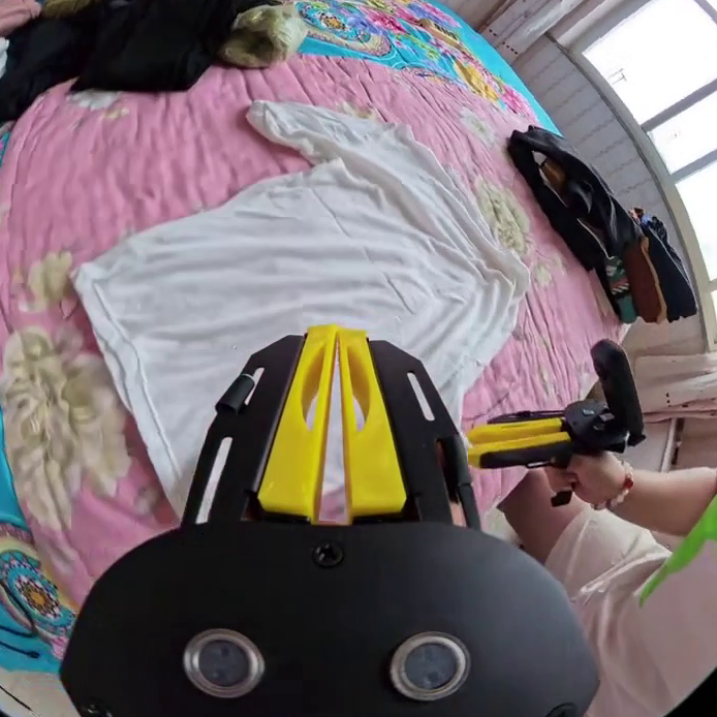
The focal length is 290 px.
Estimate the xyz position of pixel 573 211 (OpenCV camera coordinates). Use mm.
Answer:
(554, -350, 556)

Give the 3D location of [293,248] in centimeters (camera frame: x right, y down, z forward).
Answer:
(-6.8, -11.5, 28.7)

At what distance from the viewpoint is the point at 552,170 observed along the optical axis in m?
0.52

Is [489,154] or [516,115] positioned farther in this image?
[516,115]

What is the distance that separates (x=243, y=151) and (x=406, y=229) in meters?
0.24

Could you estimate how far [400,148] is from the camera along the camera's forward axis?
39.6 centimetres

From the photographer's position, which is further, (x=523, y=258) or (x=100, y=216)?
(x=523, y=258)

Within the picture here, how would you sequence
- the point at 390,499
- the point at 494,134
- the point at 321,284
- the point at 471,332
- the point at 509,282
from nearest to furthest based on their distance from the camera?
1. the point at 390,499
2. the point at 321,284
3. the point at 471,332
4. the point at 509,282
5. the point at 494,134

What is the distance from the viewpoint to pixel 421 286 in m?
0.36

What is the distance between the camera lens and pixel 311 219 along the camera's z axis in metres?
0.30

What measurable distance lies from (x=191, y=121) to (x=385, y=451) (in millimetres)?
419

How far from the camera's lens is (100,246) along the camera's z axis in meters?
0.20

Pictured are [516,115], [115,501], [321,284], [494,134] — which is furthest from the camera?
[516,115]

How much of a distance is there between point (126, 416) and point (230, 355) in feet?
0.37

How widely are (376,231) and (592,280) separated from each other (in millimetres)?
743

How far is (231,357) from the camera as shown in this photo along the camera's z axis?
0.818 feet

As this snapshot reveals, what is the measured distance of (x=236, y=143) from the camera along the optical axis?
0.890 feet

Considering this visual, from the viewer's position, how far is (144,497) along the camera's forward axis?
0.19 meters

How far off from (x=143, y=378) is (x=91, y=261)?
0.13 m

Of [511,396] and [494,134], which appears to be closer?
[511,396]

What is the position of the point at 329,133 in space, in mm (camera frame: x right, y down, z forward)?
(-38, -314, 330)

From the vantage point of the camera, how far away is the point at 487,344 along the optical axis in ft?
1.34

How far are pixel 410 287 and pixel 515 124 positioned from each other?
2.828 ft
